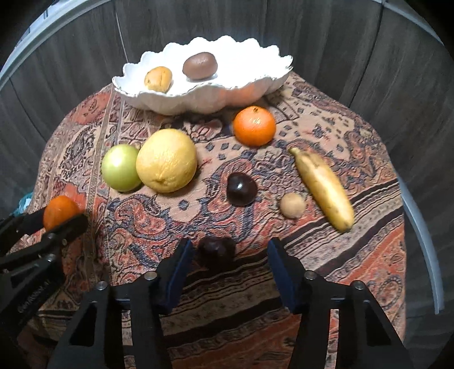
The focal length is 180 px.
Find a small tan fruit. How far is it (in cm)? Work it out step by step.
Position in the image: (292, 205)
Edges: (292, 192), (292, 219)
Size in pixels = 219 - 192 = 27 px
Physical size ~ 2.2 cm
Depth = focal length * physical size / size in pixels = 180 * 2.2 / 27 = 14.7 cm
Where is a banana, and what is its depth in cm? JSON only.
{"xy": [323, 187], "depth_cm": 14.1}
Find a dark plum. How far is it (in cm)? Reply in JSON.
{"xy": [216, 251], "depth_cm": 11.5}
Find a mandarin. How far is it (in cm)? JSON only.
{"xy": [254, 126], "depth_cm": 16.7}
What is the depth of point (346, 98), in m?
0.286
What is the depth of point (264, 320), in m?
0.105
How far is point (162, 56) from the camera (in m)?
0.259
